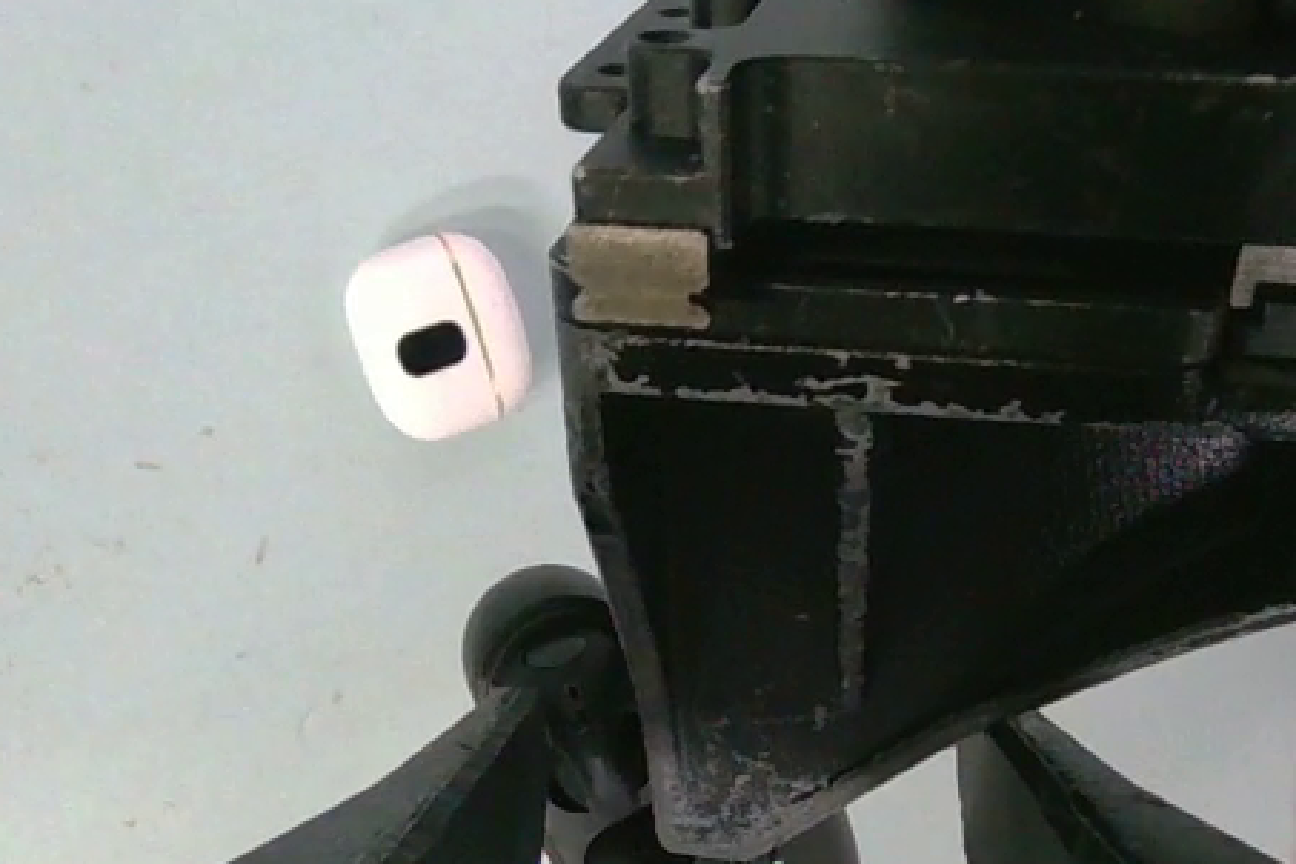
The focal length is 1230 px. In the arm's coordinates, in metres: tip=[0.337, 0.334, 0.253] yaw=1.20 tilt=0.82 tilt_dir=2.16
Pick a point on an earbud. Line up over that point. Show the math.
Earbud: at (430, 307)
Going straight down, the gripper lands at: (752, 704)
Gap right in the image: about 0.028 m (measured in the arm's xy plane; from this camera angle, the point appears left of the landing spot)
Gap up in the image: about 0.041 m
Image right, in the arm's axes = (cos(yaw), sin(yaw)) = (cos(1.20), sin(1.20)) = (0.362, 0.932)
Image up, in the arm's axes = (-sin(yaw), cos(yaw)) = (-0.932, 0.362)
Move = gap right * image right + gap up * image up = 0.028 * (0.362, 0.932) + 0.041 * (-0.932, 0.362) = (-0.028, 0.041) m
New position = tip + move = (0.337, 0.334) + (-0.028, 0.041) = (0.309, 0.375) m
Distance to move = sqrt((-0.028)^2 + 0.041^2) = 0.050 m
Already lined up (within 0.02 m)? 0.050 >= 0.02, so no
